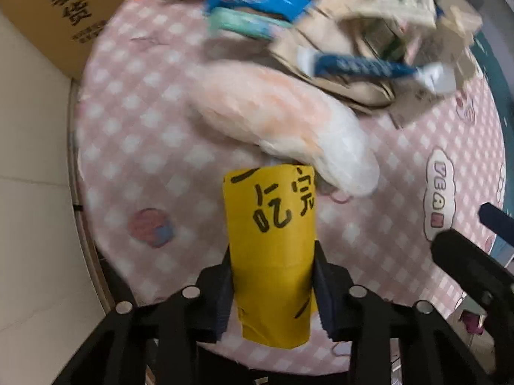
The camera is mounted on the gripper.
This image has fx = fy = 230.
The picture puts the blue wrapper at column 284, row 2 at a depth of 0.125 meters.
Side to side, the width of the yellow bag at column 269, row 203 is about 0.038 meters.
The estimated depth of the yellow bag at column 269, row 203 from the camera is 0.093 meters.
